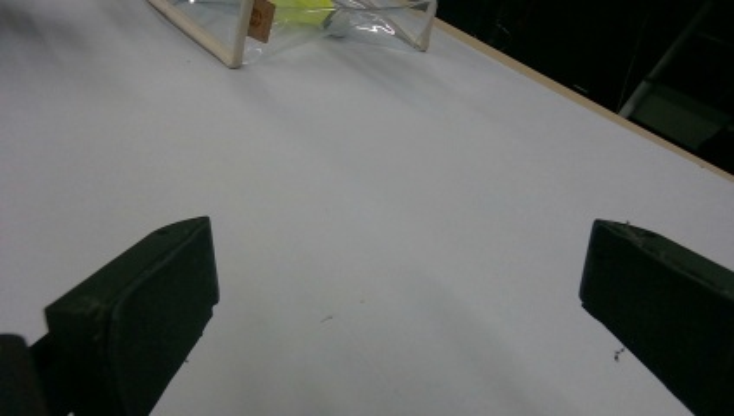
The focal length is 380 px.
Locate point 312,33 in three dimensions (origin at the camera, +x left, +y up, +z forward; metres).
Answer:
(0.057, 0.182, 0.394)

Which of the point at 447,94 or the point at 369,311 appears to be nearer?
the point at 369,311

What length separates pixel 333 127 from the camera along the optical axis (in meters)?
0.282

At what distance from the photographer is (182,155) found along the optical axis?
0.228m

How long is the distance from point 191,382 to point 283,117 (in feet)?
0.629

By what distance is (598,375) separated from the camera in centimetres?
17.7

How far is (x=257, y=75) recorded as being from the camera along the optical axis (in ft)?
1.037

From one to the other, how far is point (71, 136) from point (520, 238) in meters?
0.278

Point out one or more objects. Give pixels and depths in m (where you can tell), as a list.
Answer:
- bag (234, 33)
- brown tag (260, 19): 0.301 m

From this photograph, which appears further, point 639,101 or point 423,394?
point 639,101

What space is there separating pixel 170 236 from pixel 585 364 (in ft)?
0.630

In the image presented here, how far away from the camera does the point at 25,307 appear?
148 millimetres

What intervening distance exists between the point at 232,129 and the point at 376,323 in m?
0.166

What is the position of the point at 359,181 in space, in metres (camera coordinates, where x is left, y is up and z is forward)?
(0.005, 0.017, 0.244)

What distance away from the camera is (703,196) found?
31.7 cm

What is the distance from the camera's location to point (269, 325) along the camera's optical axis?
0.163 meters

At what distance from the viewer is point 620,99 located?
1.630 m

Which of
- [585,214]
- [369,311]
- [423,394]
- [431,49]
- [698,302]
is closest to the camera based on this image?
[698,302]
